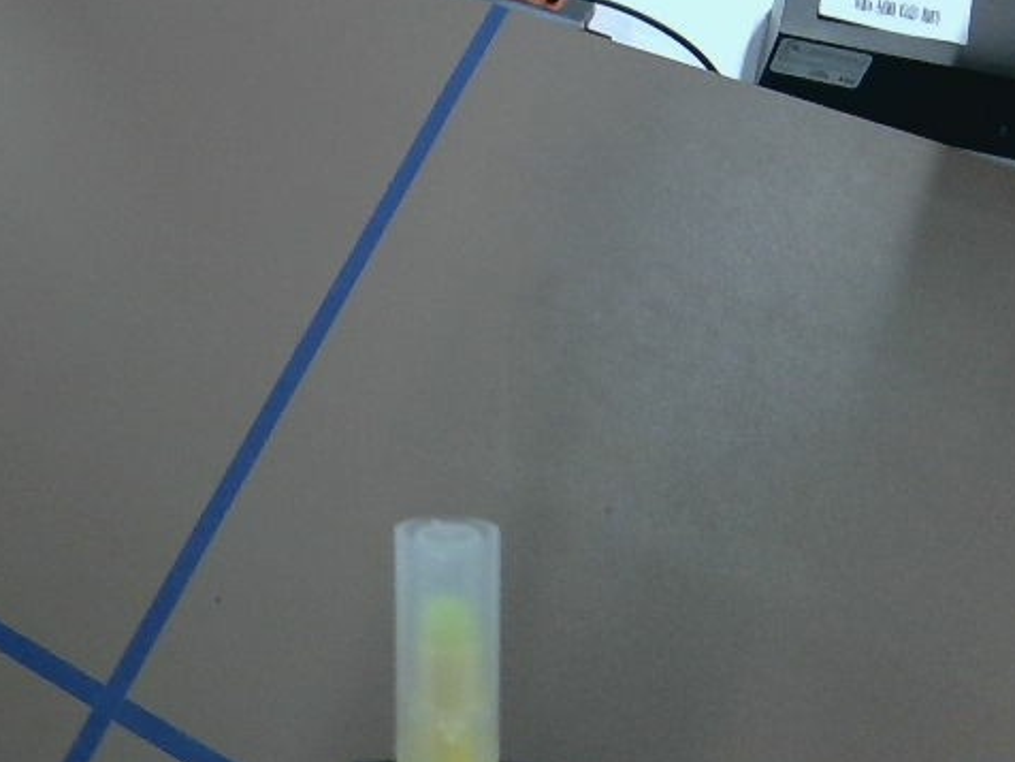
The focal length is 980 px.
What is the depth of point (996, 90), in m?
0.555
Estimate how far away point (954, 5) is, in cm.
58.0
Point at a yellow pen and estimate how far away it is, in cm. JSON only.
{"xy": [444, 558], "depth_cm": 15.7}
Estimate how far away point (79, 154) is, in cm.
56.4
